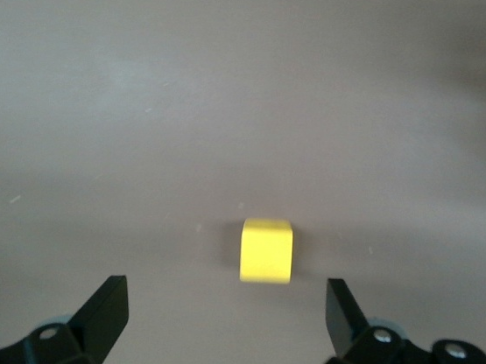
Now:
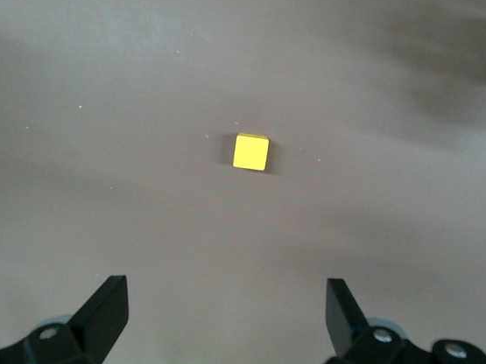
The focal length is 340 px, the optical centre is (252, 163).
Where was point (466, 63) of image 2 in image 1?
out of view
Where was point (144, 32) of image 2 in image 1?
[100, 88]
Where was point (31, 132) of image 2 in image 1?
out of view
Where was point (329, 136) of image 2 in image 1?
[382, 212]
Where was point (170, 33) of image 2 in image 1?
[135, 86]
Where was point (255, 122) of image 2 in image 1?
[268, 201]
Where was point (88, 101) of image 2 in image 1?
[26, 190]
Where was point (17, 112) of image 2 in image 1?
out of view
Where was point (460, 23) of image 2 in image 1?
out of view
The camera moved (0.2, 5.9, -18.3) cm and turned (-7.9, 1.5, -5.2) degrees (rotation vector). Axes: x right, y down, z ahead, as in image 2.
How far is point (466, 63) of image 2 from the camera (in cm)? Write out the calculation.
In image 1: out of view, so can't triangulate
Estimated depth ≈ 53.7 cm
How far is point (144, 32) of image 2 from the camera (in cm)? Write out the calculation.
In image 1: (100, 88)
Lens distortion: small
With the camera's turn undone = (100, 88) rotated by (7.9, -1.5, 5.2) degrees = (92, 21)
Disparity in x = 92 − 144 = -52 px
Pixels from centre = 92 − 252 = -160 px
Depth = (focal length × move right − pixels from centre × move ahead) / disparity = (340 × 0.2 − (-160) × (-18.3)) / (-52) = (68 − 2928) / (-52) = -2860 / (-52) = 55.0 cm
